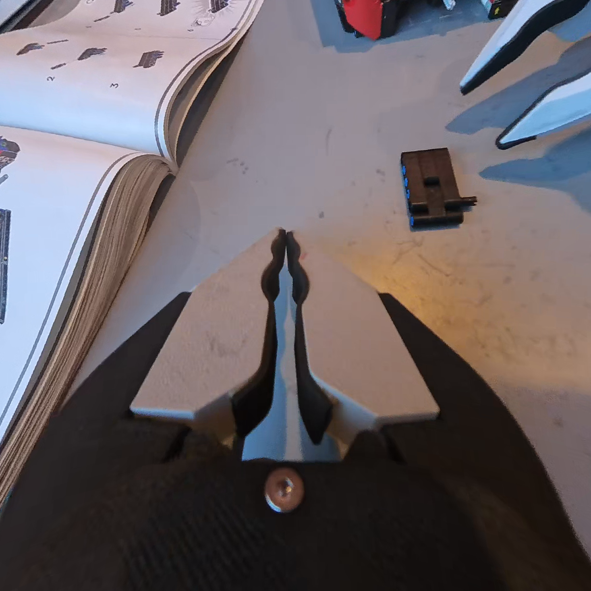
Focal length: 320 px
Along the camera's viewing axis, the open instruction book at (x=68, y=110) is 20 centimetres out.
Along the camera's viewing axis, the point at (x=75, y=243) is 16 centimetres out.
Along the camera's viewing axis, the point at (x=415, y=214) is 16 centimetres out.
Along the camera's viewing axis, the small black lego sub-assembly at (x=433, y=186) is 17 centimetres out.
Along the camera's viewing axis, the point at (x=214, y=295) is 9 centimetres out.
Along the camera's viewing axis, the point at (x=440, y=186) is 17 centimetres out.
